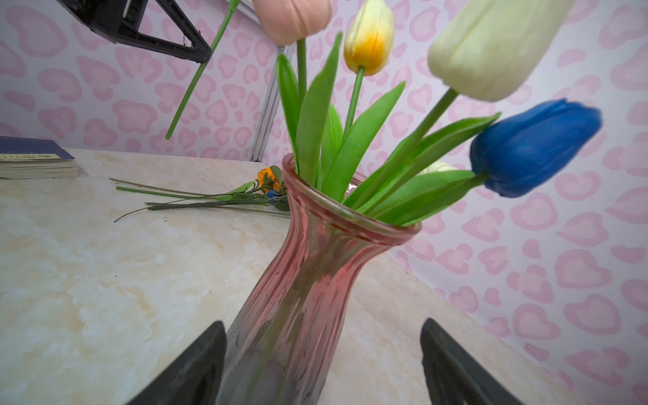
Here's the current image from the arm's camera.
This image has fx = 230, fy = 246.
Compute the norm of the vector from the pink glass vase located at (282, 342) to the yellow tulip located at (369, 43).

8 inches

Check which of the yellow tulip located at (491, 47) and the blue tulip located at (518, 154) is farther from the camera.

The blue tulip

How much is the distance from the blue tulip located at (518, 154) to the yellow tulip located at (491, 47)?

2 inches

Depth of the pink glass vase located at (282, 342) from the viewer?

6 inches

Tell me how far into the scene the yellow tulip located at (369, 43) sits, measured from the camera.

6 inches

